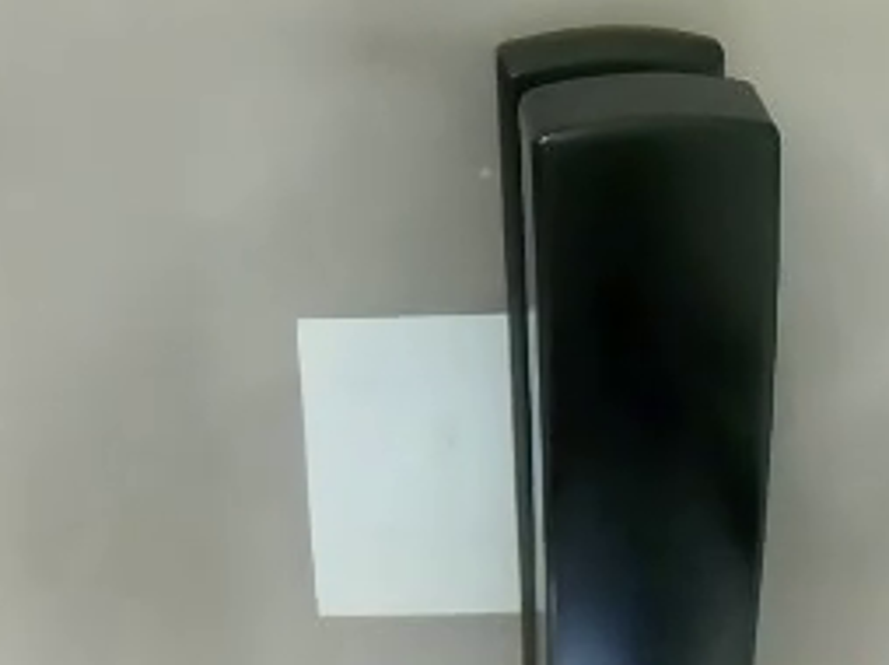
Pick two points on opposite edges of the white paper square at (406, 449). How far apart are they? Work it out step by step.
Actual size ≈ 5.0 cm
Edge pixels: (402, 316), (413, 617)
Size in pixels = √((413 − 402)² + (617 − 316)²) = 301 px
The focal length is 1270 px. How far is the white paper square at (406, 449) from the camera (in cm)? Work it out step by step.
Distance = focal length × actual size ÷ size in pixels = 1270 × 5.0 ÷ 301 = 21.1 cm
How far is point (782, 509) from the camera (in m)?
0.202
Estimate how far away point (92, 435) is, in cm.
19.8
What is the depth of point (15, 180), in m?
0.187
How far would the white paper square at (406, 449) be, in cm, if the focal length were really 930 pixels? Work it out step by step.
Distance = focal length × actual size ÷ size in pixels = 930 × 5.0 ÷ 301 = 15.4 cm
